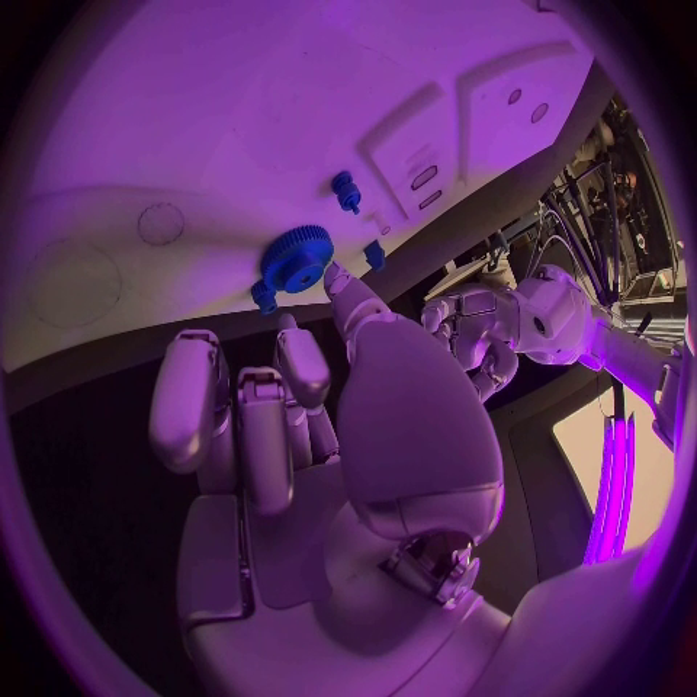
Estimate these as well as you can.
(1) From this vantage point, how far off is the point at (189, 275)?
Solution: 0.101 m.
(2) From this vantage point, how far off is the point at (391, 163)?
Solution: 0.097 m.
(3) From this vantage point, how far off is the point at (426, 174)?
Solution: 0.117 m.
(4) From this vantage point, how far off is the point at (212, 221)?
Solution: 0.081 m.
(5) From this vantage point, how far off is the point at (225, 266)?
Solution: 0.118 m.
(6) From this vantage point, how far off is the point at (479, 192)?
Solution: 0.185 m.
